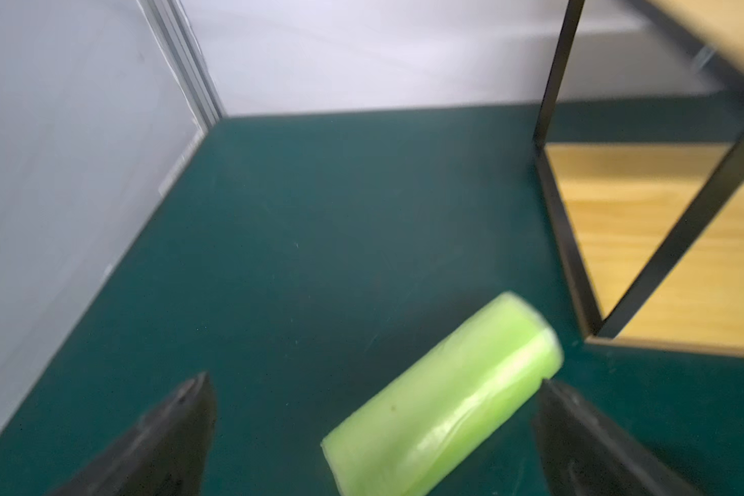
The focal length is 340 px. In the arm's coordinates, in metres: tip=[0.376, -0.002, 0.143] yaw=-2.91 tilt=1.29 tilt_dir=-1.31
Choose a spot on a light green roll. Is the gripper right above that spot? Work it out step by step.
Light green roll: at (405, 439)
Spot straight below the gripper: (397, 484)
Error right in the picture ≈ 0.006 m
Error up in the picture ≈ 0.016 m
Picture right, in the arm's axes = (cos(yaw), sin(yaw)) = (cos(-2.91), sin(-2.91)) = (-0.973, -0.230)
Picture up, in the arm's axes = (-sin(yaw), cos(yaw)) = (0.230, -0.973)
Move = error right × picture right + error up × picture up = 0.006 × (-0.973, -0.230) + 0.016 × (0.230, -0.973) = (-0.002, -0.017) m
New position = tip + move = (0.376, -0.002) + (-0.002, -0.017) = (0.374, -0.019) m
Length of the move = √((-0.002)² + (-0.017)²) = 0.017 m
Lined up (within 0.02 m)? 0.017 < 0.02, so yes
